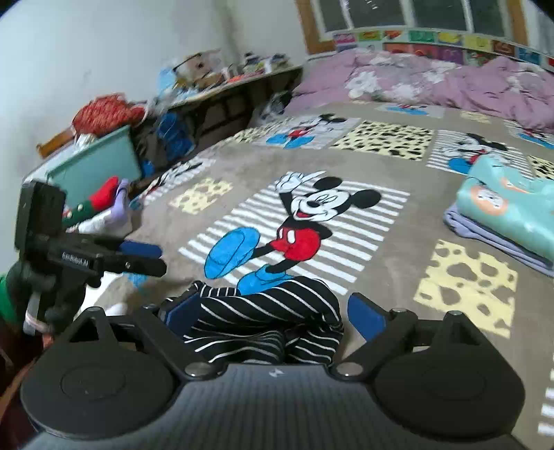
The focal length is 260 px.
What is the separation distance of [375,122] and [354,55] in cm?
78.2

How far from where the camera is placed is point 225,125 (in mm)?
2051

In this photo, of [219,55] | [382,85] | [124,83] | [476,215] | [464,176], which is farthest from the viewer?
[219,55]

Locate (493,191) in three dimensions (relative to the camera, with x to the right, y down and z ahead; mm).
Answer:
(337, -64, 286)

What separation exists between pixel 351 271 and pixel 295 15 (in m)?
1.955

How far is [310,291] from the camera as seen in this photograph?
208 mm

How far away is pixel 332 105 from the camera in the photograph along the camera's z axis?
1135mm

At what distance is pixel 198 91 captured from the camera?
1.331 meters

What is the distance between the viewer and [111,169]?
1076 mm

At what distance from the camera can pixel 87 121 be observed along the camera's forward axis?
3.212 feet

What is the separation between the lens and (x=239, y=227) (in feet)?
1.553

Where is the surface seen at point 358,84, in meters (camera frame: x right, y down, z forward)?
(0.444, -0.788, 1.153)

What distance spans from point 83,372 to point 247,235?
15.91 inches

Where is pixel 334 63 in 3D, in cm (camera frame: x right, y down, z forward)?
(37.3, -104.7, 130.9)

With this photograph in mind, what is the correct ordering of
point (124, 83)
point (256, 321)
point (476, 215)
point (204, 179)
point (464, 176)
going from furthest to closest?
point (124, 83) → point (204, 179) → point (464, 176) → point (476, 215) → point (256, 321)

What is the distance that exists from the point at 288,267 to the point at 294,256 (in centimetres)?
2.2

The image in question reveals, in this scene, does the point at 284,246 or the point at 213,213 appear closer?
the point at 284,246

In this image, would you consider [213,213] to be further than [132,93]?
No

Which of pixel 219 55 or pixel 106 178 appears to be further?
pixel 219 55

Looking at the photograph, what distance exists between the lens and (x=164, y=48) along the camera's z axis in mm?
1398

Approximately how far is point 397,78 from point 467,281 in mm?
1216

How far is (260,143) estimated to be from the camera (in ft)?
2.822

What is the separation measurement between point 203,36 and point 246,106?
793 millimetres
